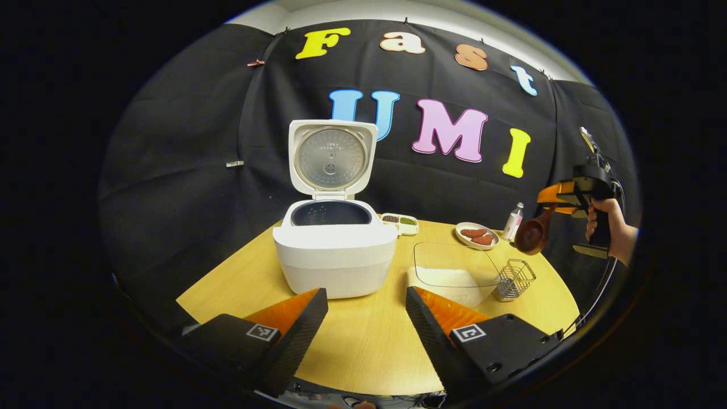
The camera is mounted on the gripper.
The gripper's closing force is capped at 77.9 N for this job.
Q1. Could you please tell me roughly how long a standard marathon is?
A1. About 42.2 kilometres

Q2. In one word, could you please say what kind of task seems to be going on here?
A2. Cooking

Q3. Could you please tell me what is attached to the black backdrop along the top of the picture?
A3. Those are colourful cut-out letters.

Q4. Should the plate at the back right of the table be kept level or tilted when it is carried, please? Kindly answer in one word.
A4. Level

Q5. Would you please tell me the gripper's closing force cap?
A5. 77.9 N

Q6. What's the straight distance from the surface at [296, 139] over to the white rice cooker at pixel [335, 253]?
A6. Around 34.7 cm, point to point.

